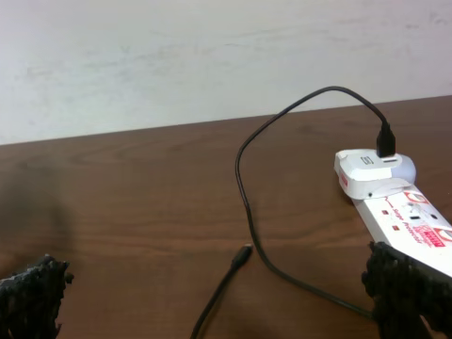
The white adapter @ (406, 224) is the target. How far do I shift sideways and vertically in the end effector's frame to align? 18.5 centimetres to the right / 9.3 centimetres down
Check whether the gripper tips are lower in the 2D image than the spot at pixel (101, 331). No
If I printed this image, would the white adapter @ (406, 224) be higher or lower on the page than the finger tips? Higher
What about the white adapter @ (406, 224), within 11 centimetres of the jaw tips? No
